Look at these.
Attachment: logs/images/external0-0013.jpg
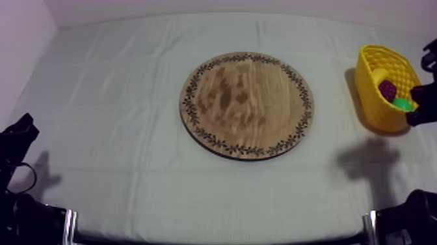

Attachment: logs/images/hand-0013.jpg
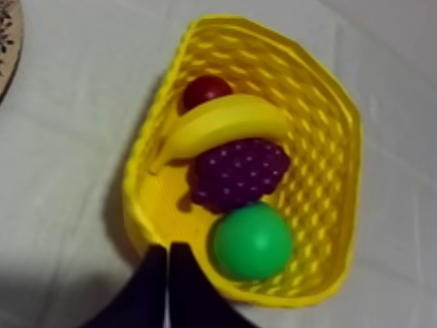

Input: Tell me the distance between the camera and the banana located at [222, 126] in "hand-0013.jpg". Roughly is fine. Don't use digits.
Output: thirty-one centimetres
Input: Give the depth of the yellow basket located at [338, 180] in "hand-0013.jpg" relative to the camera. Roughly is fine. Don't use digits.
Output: thirty-two centimetres
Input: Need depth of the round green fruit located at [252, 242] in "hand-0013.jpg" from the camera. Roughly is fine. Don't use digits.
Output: thirty centimetres
